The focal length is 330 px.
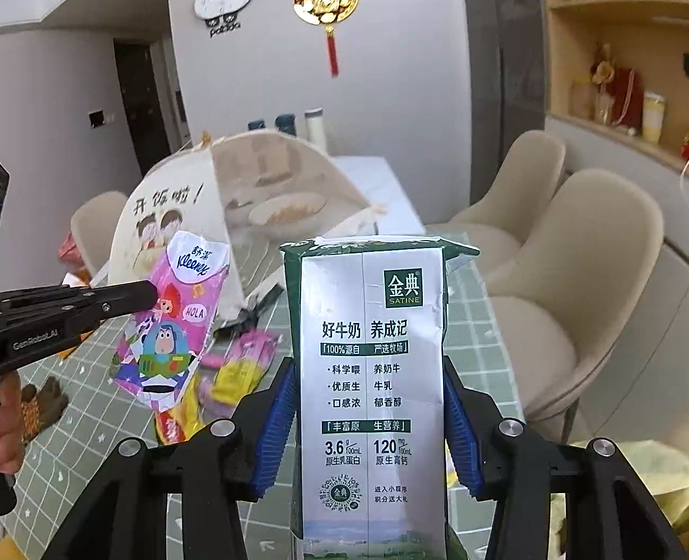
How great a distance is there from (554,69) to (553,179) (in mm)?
488

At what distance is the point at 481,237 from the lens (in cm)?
121.4

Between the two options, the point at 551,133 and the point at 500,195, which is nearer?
the point at 551,133

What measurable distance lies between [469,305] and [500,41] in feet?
4.91

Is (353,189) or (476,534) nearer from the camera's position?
(476,534)

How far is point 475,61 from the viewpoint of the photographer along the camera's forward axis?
4.835 feet

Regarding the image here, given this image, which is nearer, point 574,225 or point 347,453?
point 347,453

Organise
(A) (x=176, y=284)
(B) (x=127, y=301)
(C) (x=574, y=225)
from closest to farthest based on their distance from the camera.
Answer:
1. (B) (x=127, y=301)
2. (A) (x=176, y=284)
3. (C) (x=574, y=225)

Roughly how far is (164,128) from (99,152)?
1.44 m

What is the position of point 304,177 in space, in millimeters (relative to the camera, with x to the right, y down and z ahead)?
(-98, -248, 766)

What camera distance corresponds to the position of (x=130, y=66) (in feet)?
8.33

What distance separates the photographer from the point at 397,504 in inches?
3.49

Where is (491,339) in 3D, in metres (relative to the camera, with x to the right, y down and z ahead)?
(0.195, 0.079, 0.403)

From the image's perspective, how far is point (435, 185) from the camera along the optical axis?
6.796 feet

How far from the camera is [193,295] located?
18.2cm

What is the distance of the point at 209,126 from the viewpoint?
1.80 m

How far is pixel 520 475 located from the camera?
5.7cm

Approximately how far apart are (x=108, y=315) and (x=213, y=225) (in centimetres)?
40.0

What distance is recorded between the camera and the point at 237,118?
1788mm

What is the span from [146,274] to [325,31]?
5.647 ft

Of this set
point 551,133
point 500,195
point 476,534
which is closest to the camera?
point 476,534

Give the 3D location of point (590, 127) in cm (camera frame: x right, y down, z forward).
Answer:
(79.2, -50.4, 76.0)

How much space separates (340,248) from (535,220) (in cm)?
113.5
